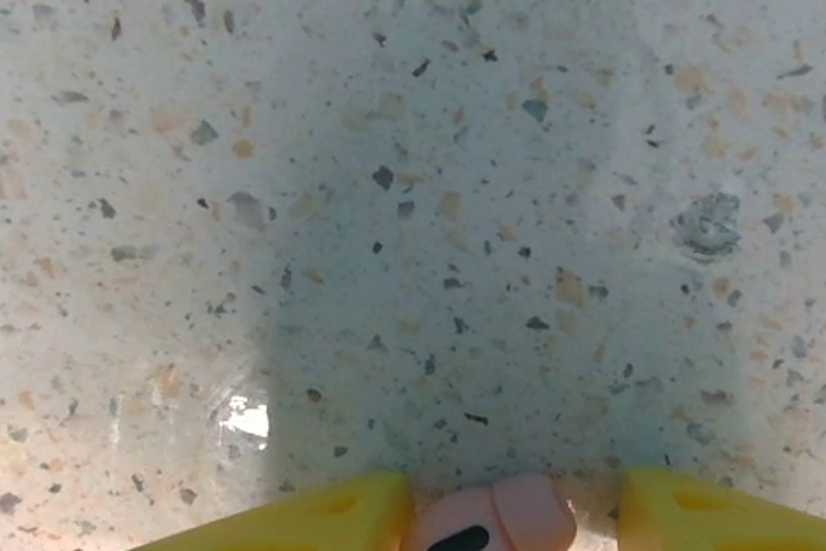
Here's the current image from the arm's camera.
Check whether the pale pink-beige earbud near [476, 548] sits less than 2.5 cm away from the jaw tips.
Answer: Yep.
